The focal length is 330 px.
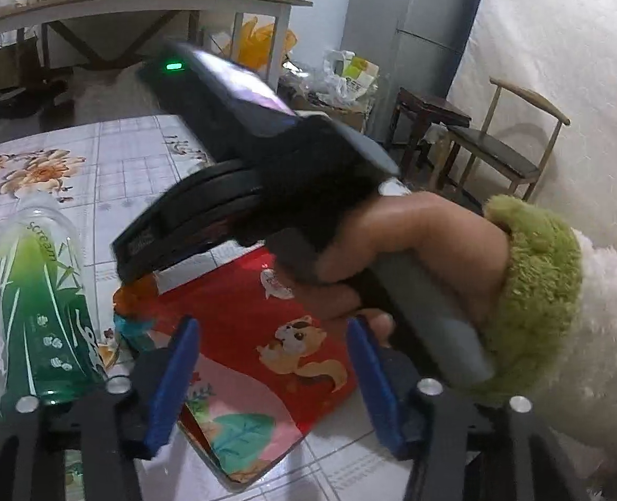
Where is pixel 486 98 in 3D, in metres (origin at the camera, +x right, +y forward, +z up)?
(1.045, 1.515, 0.849)

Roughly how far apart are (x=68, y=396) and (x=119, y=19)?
5.951 feet

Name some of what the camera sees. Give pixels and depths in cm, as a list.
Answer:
- peel [137, 294]: 19.6 cm
- flowered table [5, 185]: 27.1 cm
- empty plastic bottle [45, 307]: 12.0 cm
- red snack bag [264, 360]: 19.7 cm
- fridge [417, 11]: 142.4 cm
- side table [100, 11]: 47.9 cm

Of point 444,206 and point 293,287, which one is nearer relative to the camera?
point 444,206

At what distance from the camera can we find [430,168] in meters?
1.90

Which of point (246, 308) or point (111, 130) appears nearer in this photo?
point (246, 308)

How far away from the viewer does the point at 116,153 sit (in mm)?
373

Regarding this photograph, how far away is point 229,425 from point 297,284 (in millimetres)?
91

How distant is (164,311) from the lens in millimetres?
203

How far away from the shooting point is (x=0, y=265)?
128mm

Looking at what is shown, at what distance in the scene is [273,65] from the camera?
776 mm

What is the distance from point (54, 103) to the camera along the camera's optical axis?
0.76m

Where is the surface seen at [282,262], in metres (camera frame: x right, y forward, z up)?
(-0.011, 0.138, -0.005)

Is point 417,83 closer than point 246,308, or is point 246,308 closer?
point 246,308

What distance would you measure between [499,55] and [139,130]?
1.88 meters

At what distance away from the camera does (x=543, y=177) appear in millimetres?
1286

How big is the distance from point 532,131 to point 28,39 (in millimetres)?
2626

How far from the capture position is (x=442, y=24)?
151.1cm
